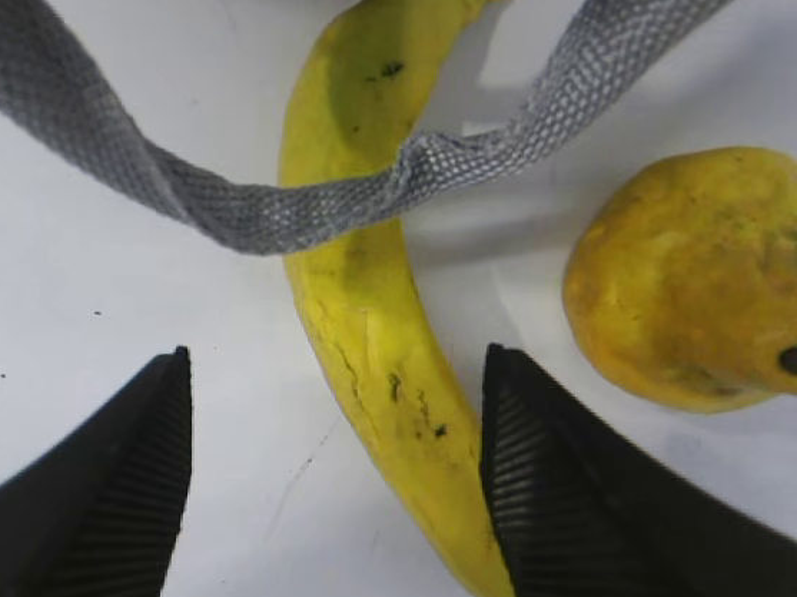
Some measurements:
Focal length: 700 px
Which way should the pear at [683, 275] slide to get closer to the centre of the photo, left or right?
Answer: left
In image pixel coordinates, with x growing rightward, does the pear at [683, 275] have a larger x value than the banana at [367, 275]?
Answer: yes
